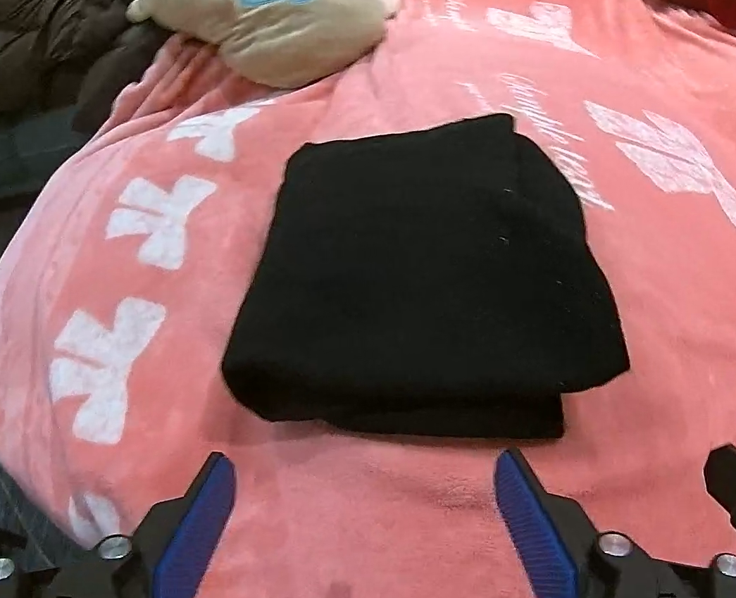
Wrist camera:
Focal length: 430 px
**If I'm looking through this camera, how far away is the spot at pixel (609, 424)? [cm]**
It's roughly 20.4 cm from the lens.

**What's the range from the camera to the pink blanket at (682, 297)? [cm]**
I'd say 25.2 cm.

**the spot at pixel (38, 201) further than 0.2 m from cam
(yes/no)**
Yes.

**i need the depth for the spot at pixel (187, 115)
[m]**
Roughly 0.552 m.

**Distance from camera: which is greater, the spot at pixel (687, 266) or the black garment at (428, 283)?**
The spot at pixel (687, 266) is more distant.

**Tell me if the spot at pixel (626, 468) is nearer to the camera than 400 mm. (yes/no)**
Yes.

